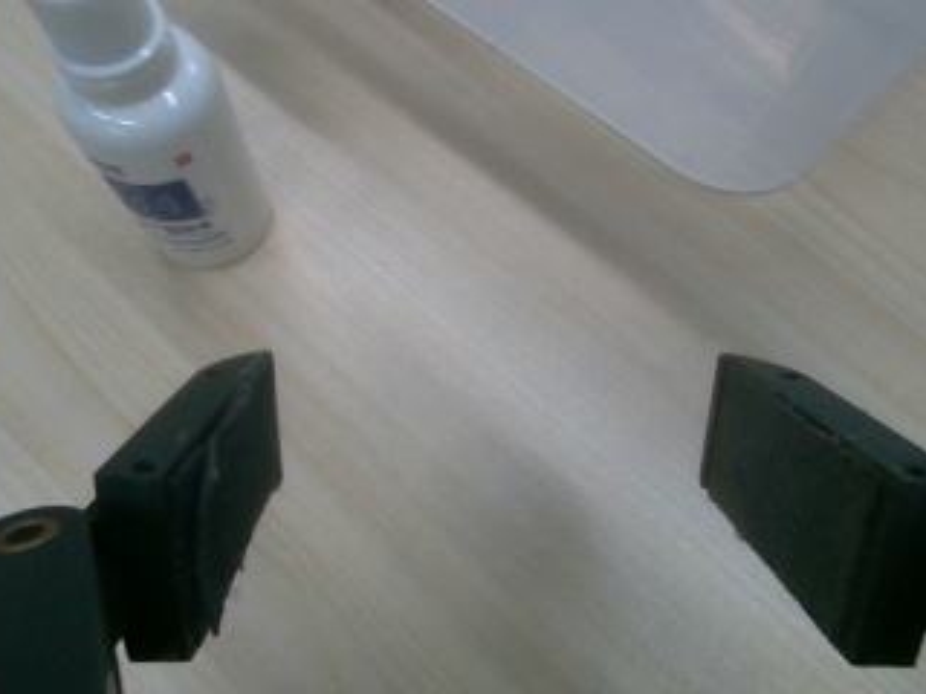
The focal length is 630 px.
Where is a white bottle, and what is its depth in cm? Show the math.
Position in the image: (146, 111)
Edges: (83, 149), (224, 96)
Size in the image = sqrt((224 - 83)^2 + (149 - 96)^2) = 151 px
Physical size: about 2.7 cm
Depth = focal length * physical size / size in the image = 630 * 2.7 / 151 = 11.3 cm
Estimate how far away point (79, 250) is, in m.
0.16
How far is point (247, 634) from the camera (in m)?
0.13
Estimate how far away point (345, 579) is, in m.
0.14
